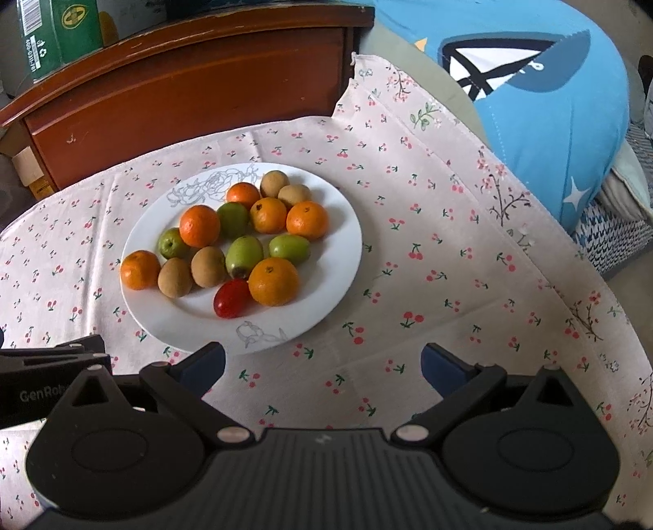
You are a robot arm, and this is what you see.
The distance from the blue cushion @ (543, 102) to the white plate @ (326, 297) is 20.1cm.
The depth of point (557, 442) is 4.2cm.
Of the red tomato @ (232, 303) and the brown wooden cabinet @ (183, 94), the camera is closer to the red tomato.
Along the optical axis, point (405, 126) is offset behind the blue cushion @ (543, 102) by 14.2cm.
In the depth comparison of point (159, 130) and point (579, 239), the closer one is point (579, 239).
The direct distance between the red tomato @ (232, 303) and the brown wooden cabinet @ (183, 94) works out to 27.4cm.
